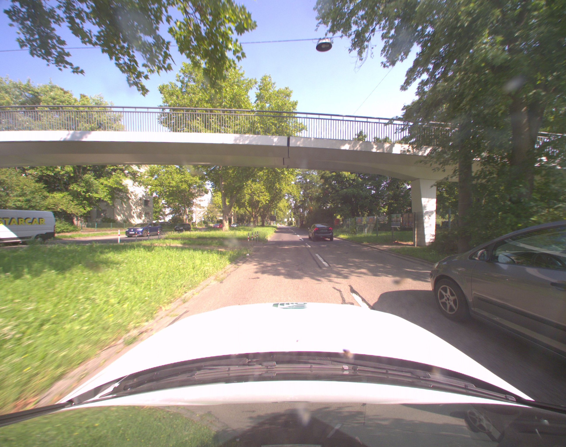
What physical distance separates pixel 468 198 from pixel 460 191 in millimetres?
538

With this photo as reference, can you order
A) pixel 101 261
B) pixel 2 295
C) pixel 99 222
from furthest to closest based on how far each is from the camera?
pixel 99 222
pixel 101 261
pixel 2 295

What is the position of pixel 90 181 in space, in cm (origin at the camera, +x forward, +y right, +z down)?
(2570, -2387, -494)

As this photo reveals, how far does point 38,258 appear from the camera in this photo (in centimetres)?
616

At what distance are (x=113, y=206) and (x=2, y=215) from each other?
2191 cm

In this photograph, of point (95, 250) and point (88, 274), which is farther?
point (95, 250)

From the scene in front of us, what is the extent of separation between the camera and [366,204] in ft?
83.6

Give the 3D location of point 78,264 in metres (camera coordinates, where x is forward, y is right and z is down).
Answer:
(5.28, -5.21, 1.05)

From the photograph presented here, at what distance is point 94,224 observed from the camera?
37683mm

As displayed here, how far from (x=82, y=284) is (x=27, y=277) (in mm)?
791

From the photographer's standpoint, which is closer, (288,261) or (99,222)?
(288,261)

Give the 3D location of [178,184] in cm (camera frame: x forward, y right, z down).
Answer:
(3720, -1902, -662)

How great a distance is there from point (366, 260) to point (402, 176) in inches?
267

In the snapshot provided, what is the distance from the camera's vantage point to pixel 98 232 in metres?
29.1

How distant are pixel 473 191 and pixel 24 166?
24713 millimetres

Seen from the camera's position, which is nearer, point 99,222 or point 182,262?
point 182,262

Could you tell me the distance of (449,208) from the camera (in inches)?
375

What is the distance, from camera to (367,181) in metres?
26.1

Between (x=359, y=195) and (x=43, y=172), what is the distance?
35.9m

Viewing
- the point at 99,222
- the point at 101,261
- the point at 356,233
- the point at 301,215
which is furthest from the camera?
the point at 301,215

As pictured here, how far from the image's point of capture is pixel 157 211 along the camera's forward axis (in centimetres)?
6655

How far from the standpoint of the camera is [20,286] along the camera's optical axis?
3.21 m

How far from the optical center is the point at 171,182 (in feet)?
121
